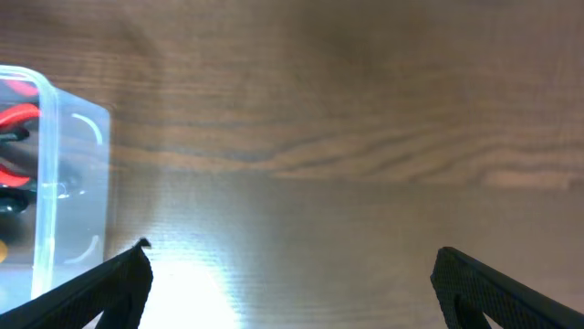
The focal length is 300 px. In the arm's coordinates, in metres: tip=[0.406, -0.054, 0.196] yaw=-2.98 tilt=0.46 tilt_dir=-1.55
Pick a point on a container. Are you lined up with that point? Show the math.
Container: pixel (51, 236)
Spot straight below the gripper: (275, 202)
Offset right in the picture ≈ -0.153 m
Offset up in the picture ≈ -0.014 m
Picture right, in the arm's axes = (cos(yaw), sin(yaw)) = (cos(-2.98), sin(-2.98)) = (-0.987, -0.161)
Picture up, in the arm's axes = (-sin(yaw), cos(yaw)) = (0.161, -0.987)
Move = offset right × picture right + offset up × picture up = -0.153 × (-0.987, -0.161) + (-0.014) × (0.161, -0.987) = (0.149, 0.038) m
Goal = tip + move = (0.406, -0.054) + (0.149, 0.038) = (0.555, -0.016) m
Distance to move = √(0.149² + 0.038²) = 0.154 m
Lined up (within 0.02 m)? 0.154 ≥ 0.02, so no
